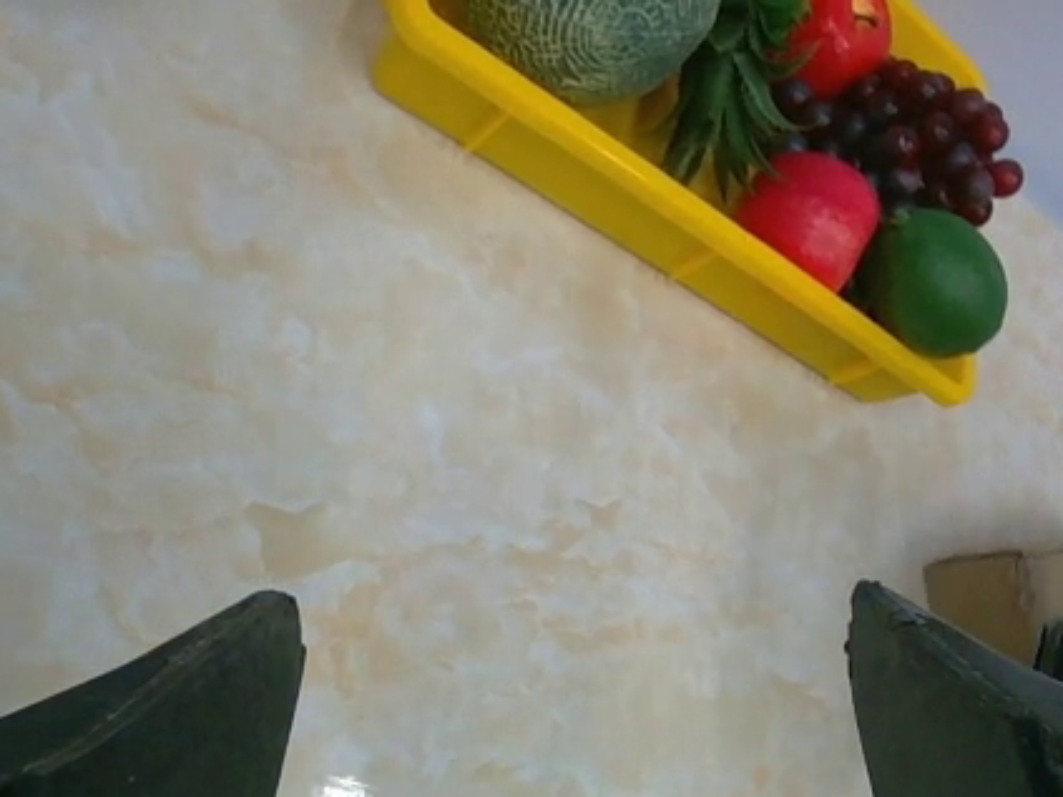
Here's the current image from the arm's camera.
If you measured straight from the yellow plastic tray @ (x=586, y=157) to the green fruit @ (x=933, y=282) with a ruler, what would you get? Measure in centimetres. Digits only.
18.9
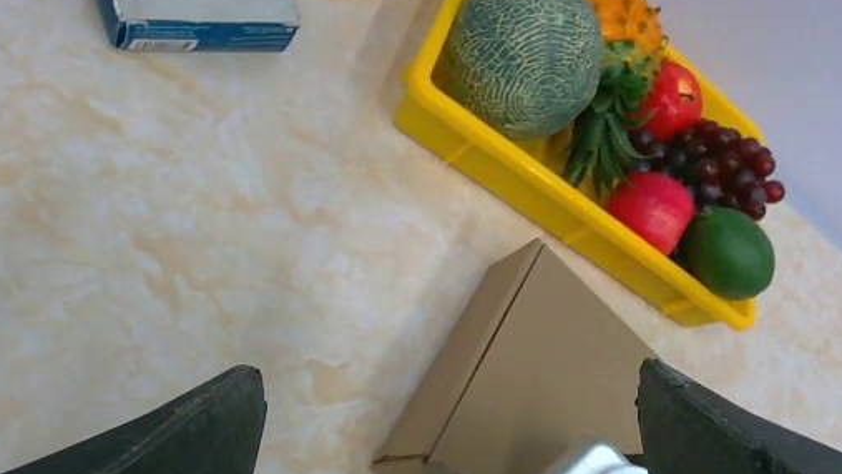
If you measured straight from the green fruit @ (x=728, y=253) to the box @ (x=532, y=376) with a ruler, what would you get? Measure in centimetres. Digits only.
21.7
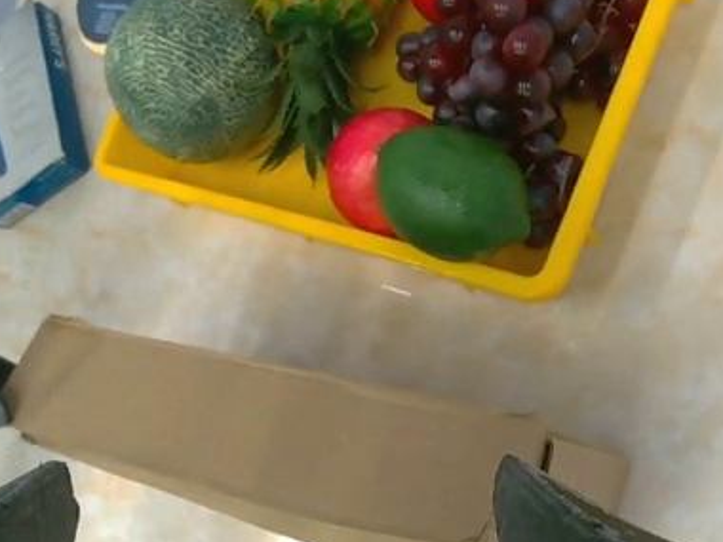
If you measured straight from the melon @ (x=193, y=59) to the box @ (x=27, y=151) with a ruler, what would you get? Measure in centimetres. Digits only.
25.8
